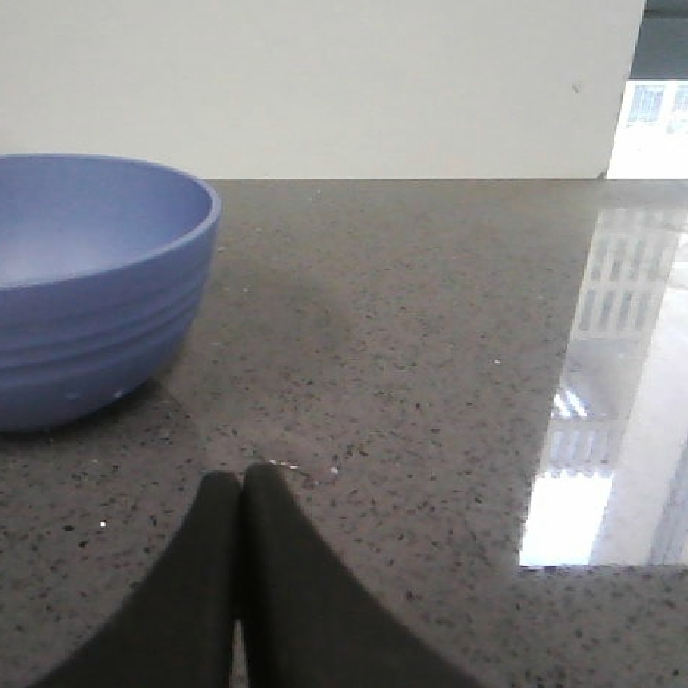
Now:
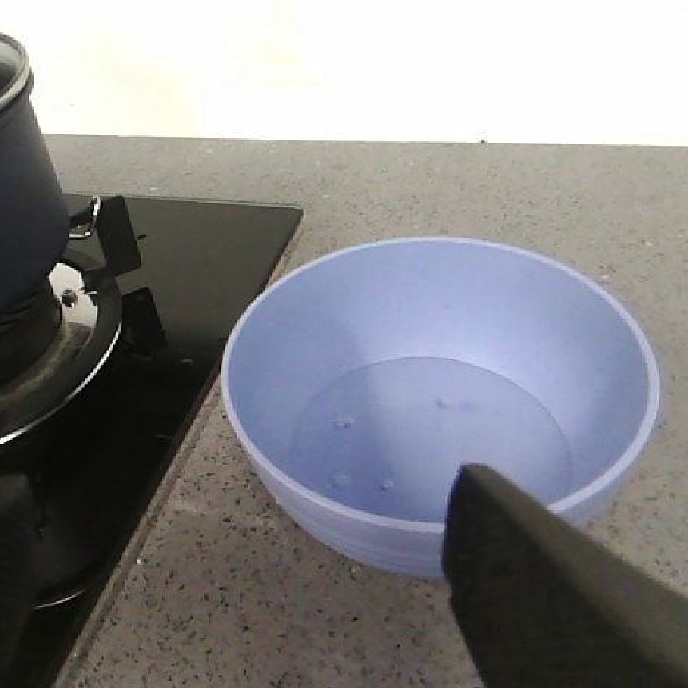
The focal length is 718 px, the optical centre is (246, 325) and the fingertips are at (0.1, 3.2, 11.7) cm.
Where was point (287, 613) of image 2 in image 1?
out of view
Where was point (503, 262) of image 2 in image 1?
[101, 170]
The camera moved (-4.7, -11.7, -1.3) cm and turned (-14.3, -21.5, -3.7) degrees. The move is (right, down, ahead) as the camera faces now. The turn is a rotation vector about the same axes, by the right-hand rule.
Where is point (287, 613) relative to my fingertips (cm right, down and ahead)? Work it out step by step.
Match in image 1: out of view, so can't triangulate
Estimated depth ≈ 26.9 cm
Right of the camera = (x - centre x) · depth / focal length = (287 - 246) · 26.9 / 718 = 1.5 cm
Down from the camera = (y - centre y) · depth / focal length = (613 - 325) · 26.9 / 718 = 10.8 cm
From the fingertips = (right, down, depth) - fingertips = (1.5, 10.8, 26.9) - (0.1, 3.2, 11.7) = (1.4, 7.6, 15.2) cm
Between the fingers? no
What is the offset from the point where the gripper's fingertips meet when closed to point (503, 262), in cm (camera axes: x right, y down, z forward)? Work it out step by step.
Match in image 1: (101, 170)
Lens distortion: small
With the camera's turn undone = (101, 170) rotated by (14.3, 21.5, 3.7) degrees = (392, -35)
Disparity in y = -35 - 262 = -297 px
Pixels from centre = -35 - 325 = -360 px
Depth = (focal length · move down - pixels from centre · move ahead) / disparity = (718 · (-11.7) - (-360) · (-1.3)) / (-297) = (-8400.6 - 468) / (-297) = -8868.6 / (-297) = 29.9 cm
Right of the camera = (x - centre x) · depth / focal length = (503 - 246) · 29.9 / 718 = 10.7 cm
Down from the camera = (y - centre y) · depth / focal length = (262 - 325) · 29.9 / 718 = -2.6 cm
From the fingertips = (right, down, depth) - fingertips = (10.7, -2.6, 29.9) - (0.1, 3.2, 11.7) = (10.6, -5.8, 18.2) cm
Between the fingers? no
